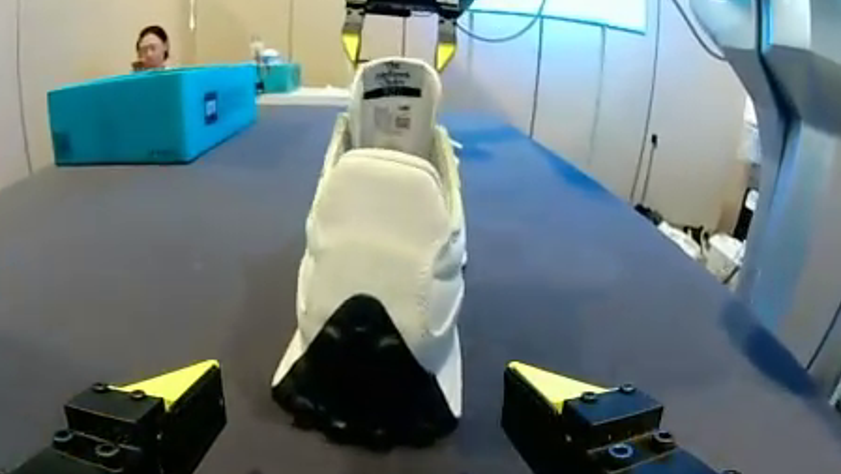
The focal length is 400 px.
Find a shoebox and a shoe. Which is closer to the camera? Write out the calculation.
Shoebox: pixel (167, 115), depth ≈ 52.4 cm
Shoe: pixel (366, 373), depth ≈ 14.1 cm
Compare the depths: 14.1 < 52.4
Closer to the camera: shoe
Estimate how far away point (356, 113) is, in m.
0.233
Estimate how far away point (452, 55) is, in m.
0.396
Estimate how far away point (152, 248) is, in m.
0.313
